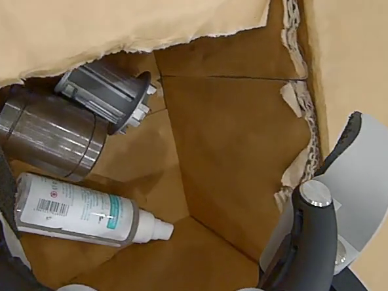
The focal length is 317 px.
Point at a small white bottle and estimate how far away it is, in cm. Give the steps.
Position in the image: (82, 216)
Edges: (88, 242), (97, 191)
Span in the image = √((97 − 88)² + (242 − 191)²) = 52 px
Physical span ≈ 3.8 cm
Depth = focal length × physical span ÷ span in the image = 317 × 3.8 ÷ 52 = 23.2 cm
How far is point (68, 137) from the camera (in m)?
0.207
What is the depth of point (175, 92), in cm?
26.9
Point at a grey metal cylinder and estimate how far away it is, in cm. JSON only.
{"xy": [52, 134], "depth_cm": 20.3}
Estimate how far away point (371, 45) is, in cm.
15.4
